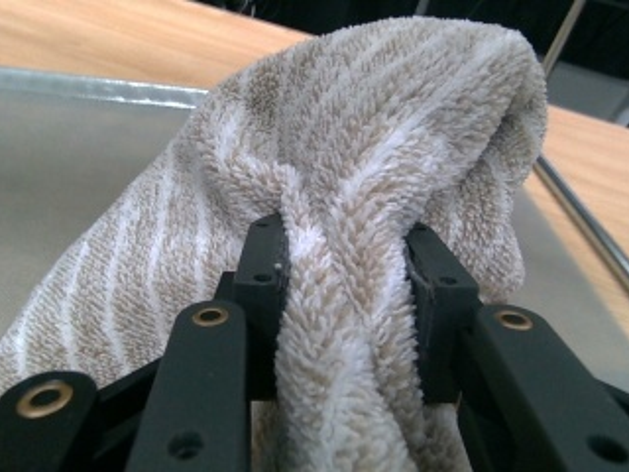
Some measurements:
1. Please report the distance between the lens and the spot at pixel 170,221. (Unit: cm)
11.5
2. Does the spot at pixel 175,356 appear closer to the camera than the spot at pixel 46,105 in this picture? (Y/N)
Y
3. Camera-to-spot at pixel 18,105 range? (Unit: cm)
28.2
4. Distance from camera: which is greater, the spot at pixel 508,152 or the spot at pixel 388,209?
spot at pixel 508,152
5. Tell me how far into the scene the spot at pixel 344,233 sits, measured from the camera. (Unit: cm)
8.2
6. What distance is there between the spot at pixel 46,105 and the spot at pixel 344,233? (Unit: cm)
29.4
